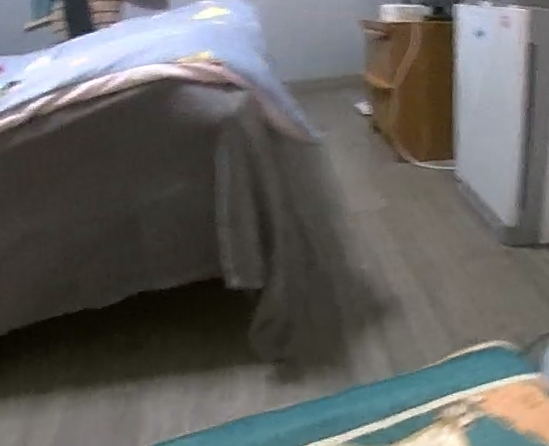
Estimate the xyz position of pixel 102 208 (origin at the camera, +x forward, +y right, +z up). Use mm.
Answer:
(793, -284, 35)

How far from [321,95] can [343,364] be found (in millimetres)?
2440

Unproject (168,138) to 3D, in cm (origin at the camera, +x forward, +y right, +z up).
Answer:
(76.3, -16.7, 13.7)

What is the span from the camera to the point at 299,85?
3.214 metres

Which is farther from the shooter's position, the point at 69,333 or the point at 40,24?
the point at 40,24

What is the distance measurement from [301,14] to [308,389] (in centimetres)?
282.9

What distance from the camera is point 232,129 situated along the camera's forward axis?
74.0cm

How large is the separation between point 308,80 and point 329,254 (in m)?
2.323

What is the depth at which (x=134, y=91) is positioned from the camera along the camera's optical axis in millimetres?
756

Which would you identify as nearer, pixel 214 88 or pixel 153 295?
pixel 214 88

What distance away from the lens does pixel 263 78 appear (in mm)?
815

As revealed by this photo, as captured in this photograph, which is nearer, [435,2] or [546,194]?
[546,194]

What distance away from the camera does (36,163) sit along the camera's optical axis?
0.781 m

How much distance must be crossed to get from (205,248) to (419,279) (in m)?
0.470

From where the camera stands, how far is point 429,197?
140.0 centimetres

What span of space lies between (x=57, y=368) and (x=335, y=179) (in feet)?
3.400

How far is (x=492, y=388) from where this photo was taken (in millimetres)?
393

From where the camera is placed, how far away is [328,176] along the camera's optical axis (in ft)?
5.391

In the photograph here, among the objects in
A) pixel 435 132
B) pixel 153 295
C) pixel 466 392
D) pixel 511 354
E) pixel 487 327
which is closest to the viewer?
pixel 466 392

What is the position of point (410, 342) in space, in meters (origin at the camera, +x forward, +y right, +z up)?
(0.832, 0.237, -0.207)

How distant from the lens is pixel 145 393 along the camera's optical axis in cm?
81.7

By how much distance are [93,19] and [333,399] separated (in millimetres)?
3237

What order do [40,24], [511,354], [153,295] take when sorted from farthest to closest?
1. [40,24]
2. [153,295]
3. [511,354]
